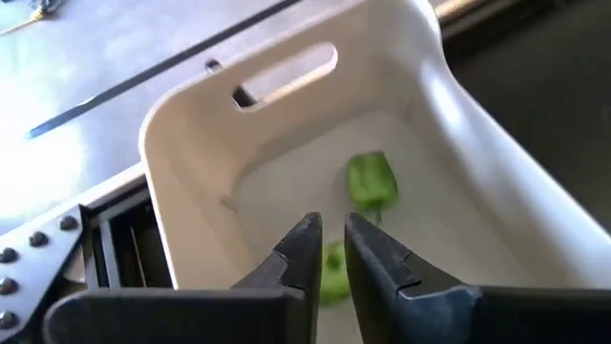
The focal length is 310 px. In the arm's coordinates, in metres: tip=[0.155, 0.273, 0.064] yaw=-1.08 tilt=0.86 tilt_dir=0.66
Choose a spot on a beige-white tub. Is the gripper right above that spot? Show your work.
Beige-white tub: at (476, 143)
Going straight down, the gripper lands at: (351, 265)
Offset right in the image ≈ 0.065 m
Offset up in the image ≈ 0.045 m
Image right, in the arm's axes = (cos(yaw), sin(yaw)) = (cos(-1.08), sin(-1.08)) = (0.471, -0.882)
Image up, in the arm's axes = (-sin(yaw), cos(yaw)) = (0.882, 0.471)
Move = offset right · image right + offset up · image up = 0.065 · (0.471, -0.882) + 0.045 · (0.882, 0.471) = (0.070, -0.036) m
Target = tip + move = (0.155, 0.273) + (0.070, -0.036) = (0.225, 0.237) m
Length of the move = √(0.070² + (-0.036)²) = 0.079 m
Lined up (within 0.02 m)? 0.079 ≥ 0.02, so no
